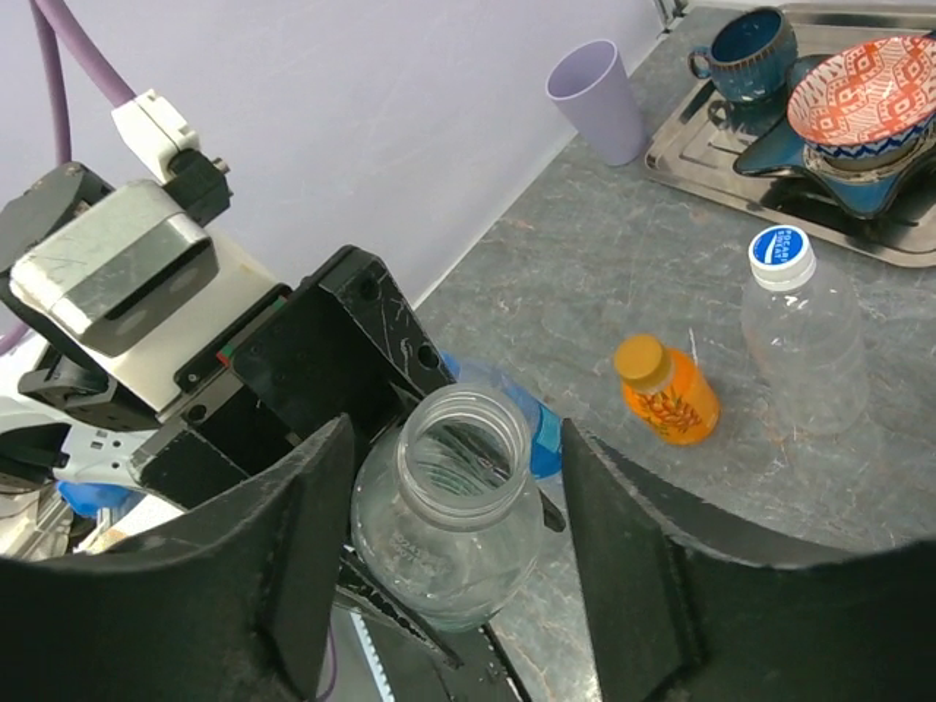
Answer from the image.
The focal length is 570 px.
In the horizontal range covered by the white-and-blue cap located at column 781, row 258 and the orange cap located at column 638, row 356, is the orange cap located at column 638, row 356 at the right or left end? left
Reading the scene left to right like a line of text, which comes first, the orange cap located at column 638, row 356 or the white-and-blue cap located at column 781, row 258? the orange cap
